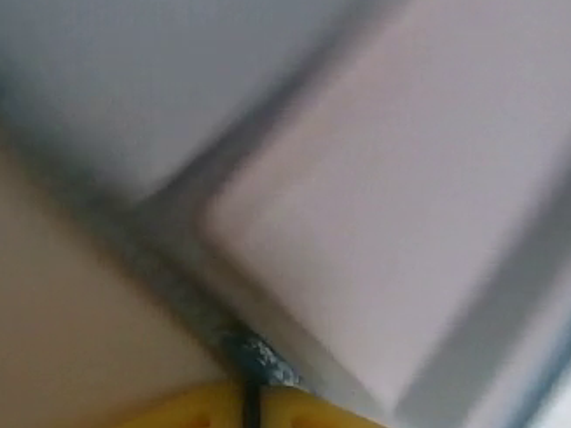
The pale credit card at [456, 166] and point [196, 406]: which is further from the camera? the pale credit card at [456, 166]
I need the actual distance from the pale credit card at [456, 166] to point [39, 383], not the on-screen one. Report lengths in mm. 66 mm
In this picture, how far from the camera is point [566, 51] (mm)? 116 mm
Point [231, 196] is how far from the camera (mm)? 89 mm
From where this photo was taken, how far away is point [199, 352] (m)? 0.092 m
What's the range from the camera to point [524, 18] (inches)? 4.3 in
